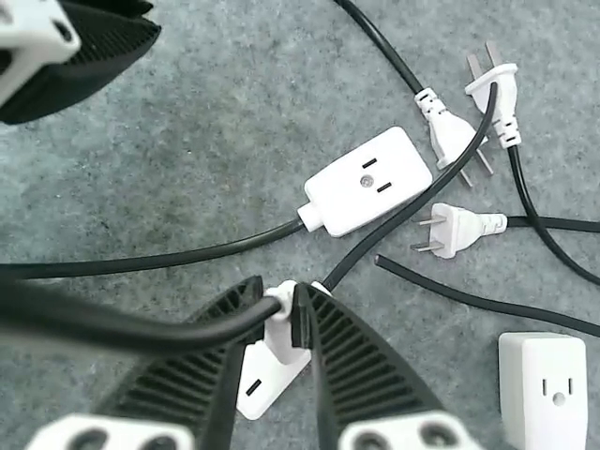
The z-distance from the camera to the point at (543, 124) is 0.23 m.
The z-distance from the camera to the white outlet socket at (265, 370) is 0.16 m.
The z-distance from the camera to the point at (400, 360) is 0.10 m.
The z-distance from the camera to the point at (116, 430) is 0.07 m.
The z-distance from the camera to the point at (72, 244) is 0.18 m.
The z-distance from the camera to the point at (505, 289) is 0.20 m.
